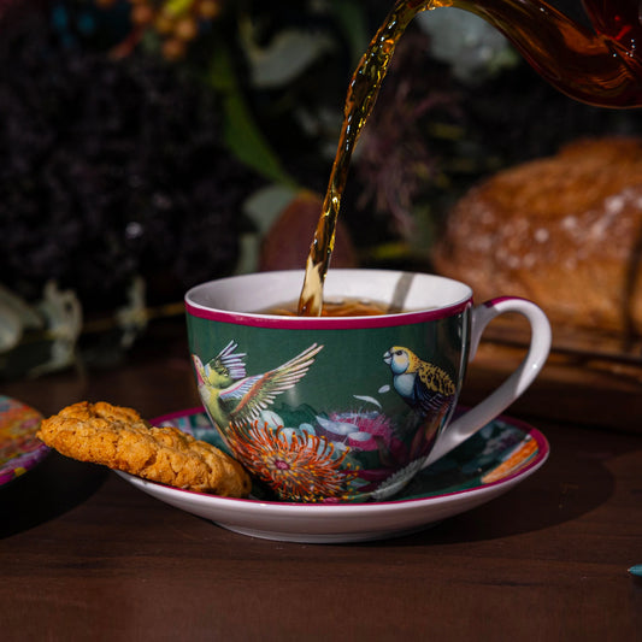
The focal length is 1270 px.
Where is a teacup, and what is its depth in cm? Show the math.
Location: (345, 377)
Edge pixels: (200, 384), (543, 363)
Apparent span = √((543 - 200)² + (384 - 363)²) = 344 px
Real span ≈ 12.1 cm
Distance from the camera = focal length · real span / apparent span = 1270 · 12.1 / 344 = 44.7 cm
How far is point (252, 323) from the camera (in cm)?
43.5
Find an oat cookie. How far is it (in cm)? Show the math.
Location: (143, 449)
Edge pixels: (45, 420), (249, 483)
Apparent span = √((249 - 45)² + (483 - 420)²) = 214 px
Real span ≈ 7.3 cm
Distance from the camera = focal length · real span / apparent span = 1270 · 7.3 / 214 = 43.3 cm
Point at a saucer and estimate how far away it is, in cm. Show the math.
Location: (370, 520)
Edge pixels: (128, 481), (540, 466)
Apparent span = √((540 - 128)² + (481 - 466)²) = 412 px
Real span ≈ 13.9 cm
Distance from the camera = focal length · real span / apparent span = 1270 · 13.9 / 412 = 42.8 cm
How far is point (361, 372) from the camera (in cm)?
43.4
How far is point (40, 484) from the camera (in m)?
0.506
